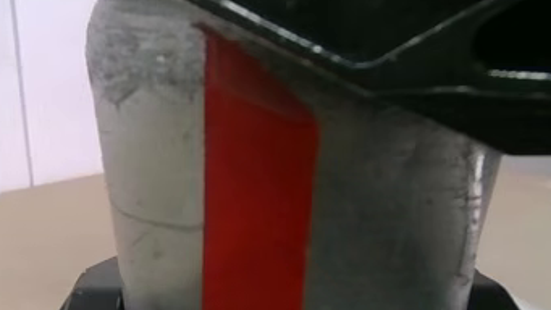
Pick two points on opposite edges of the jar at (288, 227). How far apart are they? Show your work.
True span ≈ 3.8 cm
Endpoints: (117, 242), (484, 211)
Span in pixels = √((484 - 117)² + (242 - 211)²) = 368 px
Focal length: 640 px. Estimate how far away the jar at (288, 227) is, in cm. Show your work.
Distance = focal length × true span / span in pixels = 640 × 3.8 / 368 = 6.6 cm
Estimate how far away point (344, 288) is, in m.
0.06
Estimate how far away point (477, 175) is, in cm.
6.2
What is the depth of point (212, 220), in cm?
6.1
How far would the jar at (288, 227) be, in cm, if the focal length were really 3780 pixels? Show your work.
Distance = focal length × true span / span in pixels = 3780 × 3.8 / 368 = 39.0 cm
